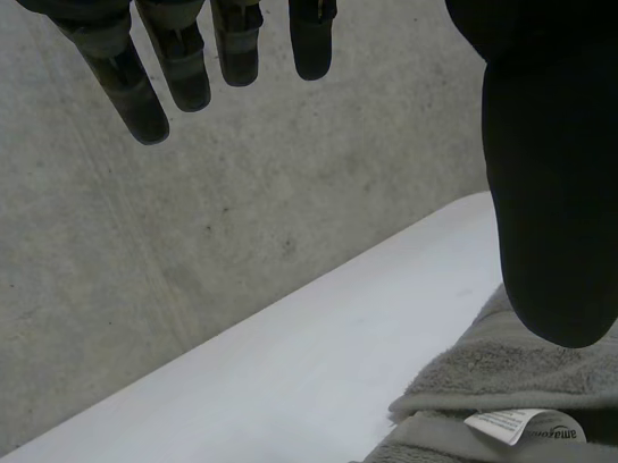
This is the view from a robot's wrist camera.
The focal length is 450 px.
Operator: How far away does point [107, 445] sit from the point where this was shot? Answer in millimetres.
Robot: 470 millimetres from the camera.
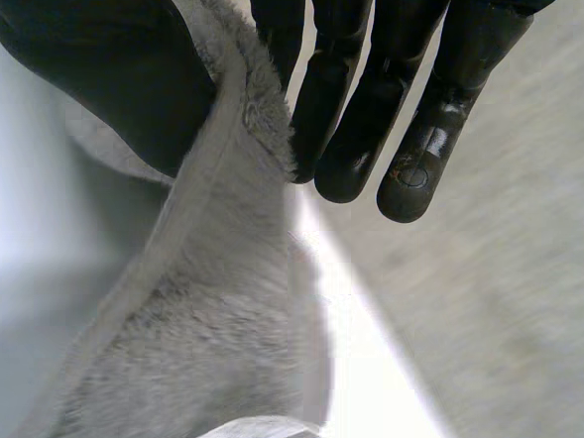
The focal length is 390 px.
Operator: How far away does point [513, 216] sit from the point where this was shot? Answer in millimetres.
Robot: 538 millimetres from the camera.
